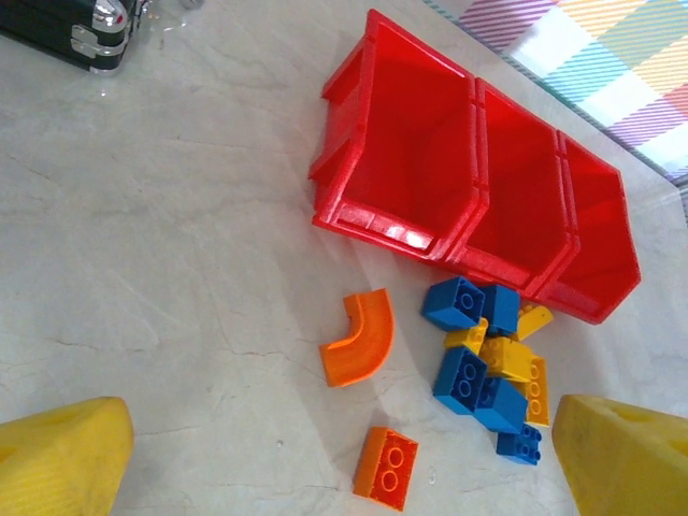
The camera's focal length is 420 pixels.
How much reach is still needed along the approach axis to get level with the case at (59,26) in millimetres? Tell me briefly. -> Still 218 millimetres.
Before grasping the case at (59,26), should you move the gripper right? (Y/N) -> N.
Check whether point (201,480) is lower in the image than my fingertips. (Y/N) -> Y.
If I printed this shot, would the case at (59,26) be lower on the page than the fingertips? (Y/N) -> N.
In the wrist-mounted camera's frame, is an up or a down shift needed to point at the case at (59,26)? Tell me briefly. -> Head up to aim at the case at (59,26).
